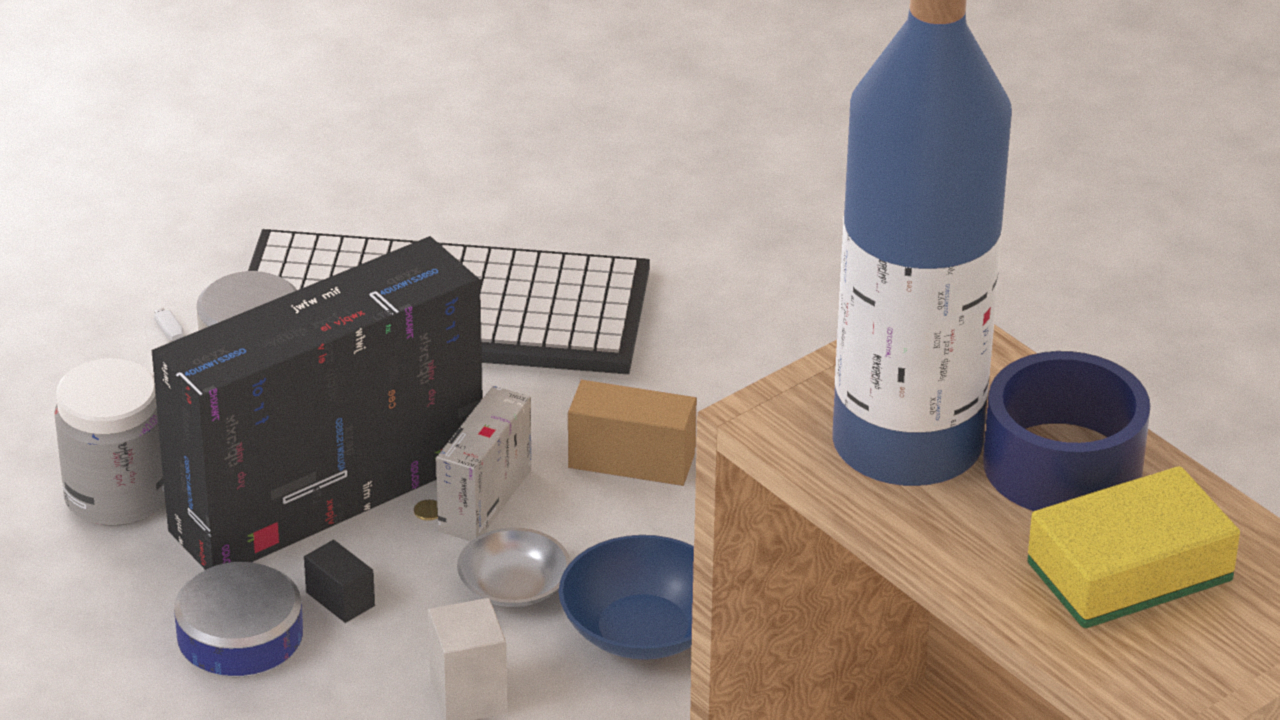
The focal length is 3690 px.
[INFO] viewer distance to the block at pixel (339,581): 2.49 m
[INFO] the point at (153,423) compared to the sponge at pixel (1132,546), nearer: The sponge at pixel (1132,546)
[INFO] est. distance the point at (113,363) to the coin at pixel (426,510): 0.24 m
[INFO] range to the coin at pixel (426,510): 2.60 m
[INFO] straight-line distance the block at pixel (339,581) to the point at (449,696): 0.13 m
